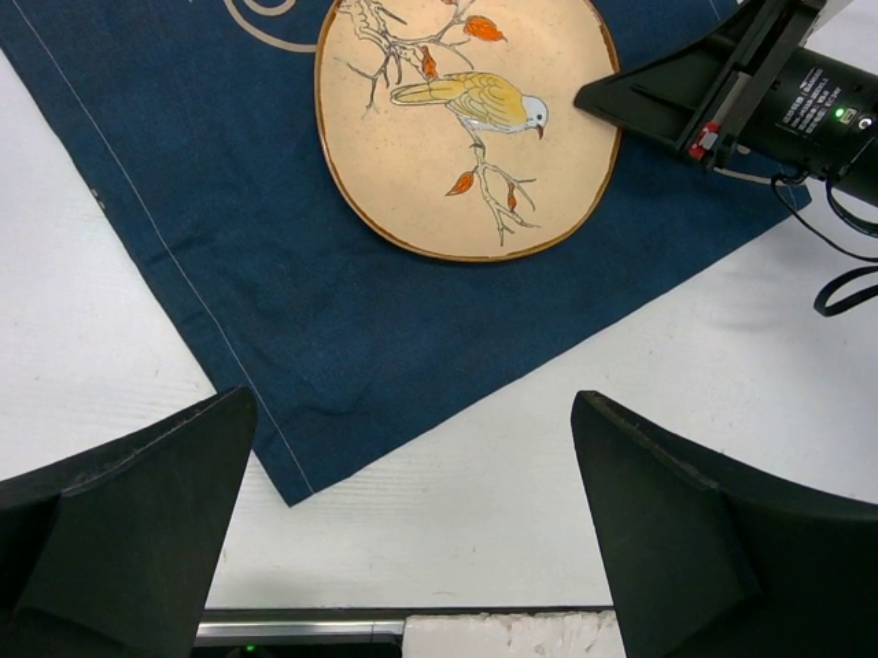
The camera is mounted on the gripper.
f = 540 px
I need to center on the plate at pixel [460, 117]. Shift left or right? Right.
Camera view: the placemat at pixel [273, 273] left or right of the gripper? Left.
From the fingertips, how far forward (along the gripper axis) is the placemat at pixel [273, 273]? ~6.3 inches.
Depth estimate for the plate at pixel [460, 117], please. ~13.6 inches.
